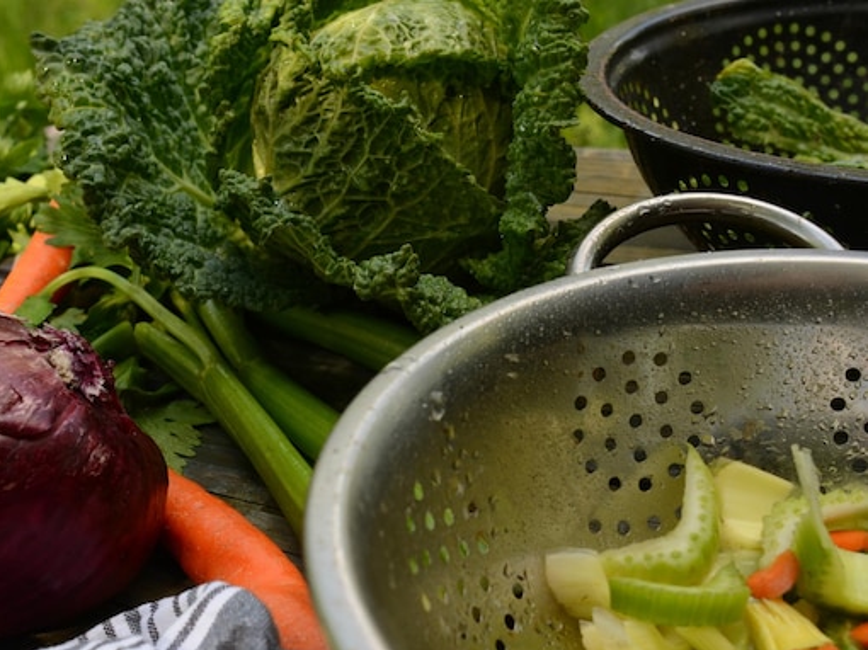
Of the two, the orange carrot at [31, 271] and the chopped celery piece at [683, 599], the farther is the orange carrot.
